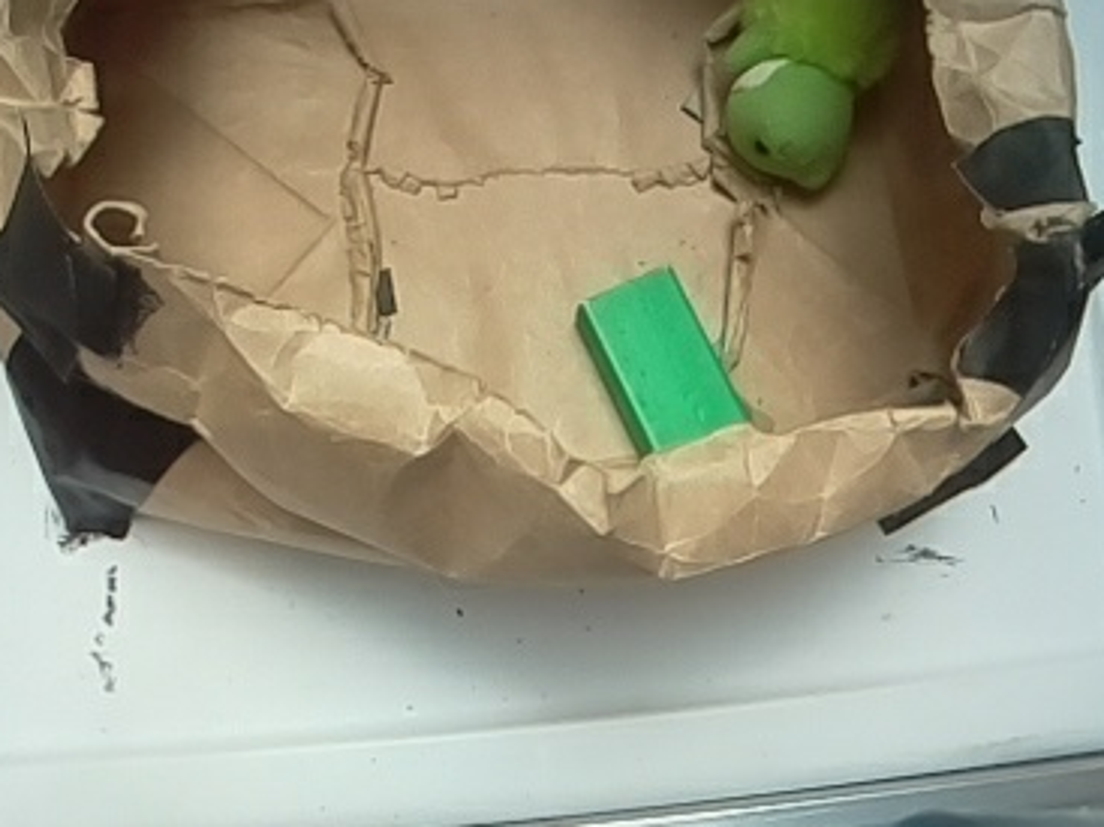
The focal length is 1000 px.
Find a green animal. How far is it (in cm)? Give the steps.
Location: (822, 16)
Edge pixels: (740, 25), (881, 75)
Apparent size = √((881 − 740)² + (75 − 25)²) = 150 px
Physical size ≈ 4.1 cm
Depth = focal length × physical size / apparent size = 1000 × 4.1 / 150 = 27.3 cm
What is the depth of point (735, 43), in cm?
27.3
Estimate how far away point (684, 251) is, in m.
0.292
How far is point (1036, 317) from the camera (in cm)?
17.4
